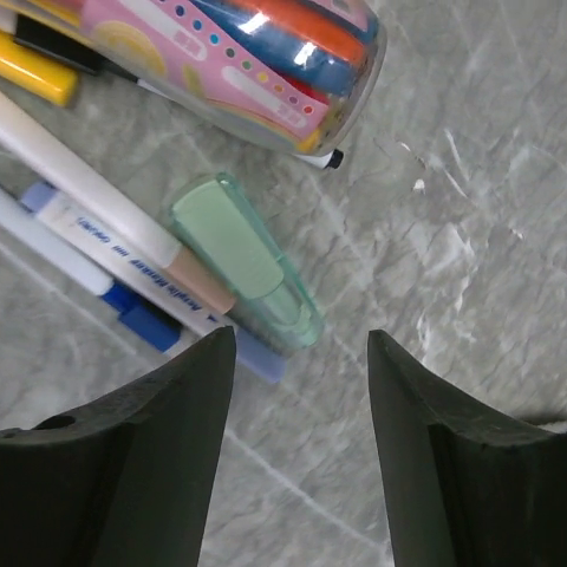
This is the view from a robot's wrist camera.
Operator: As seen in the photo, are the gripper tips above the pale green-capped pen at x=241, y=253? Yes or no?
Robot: No
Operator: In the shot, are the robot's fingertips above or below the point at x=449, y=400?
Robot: Above
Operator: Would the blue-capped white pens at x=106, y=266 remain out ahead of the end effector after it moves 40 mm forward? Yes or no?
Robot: No
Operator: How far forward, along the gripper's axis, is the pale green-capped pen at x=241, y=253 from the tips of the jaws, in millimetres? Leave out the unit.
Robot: 36
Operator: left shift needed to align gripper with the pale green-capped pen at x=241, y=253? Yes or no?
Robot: Yes
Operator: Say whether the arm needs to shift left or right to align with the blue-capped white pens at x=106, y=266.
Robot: left
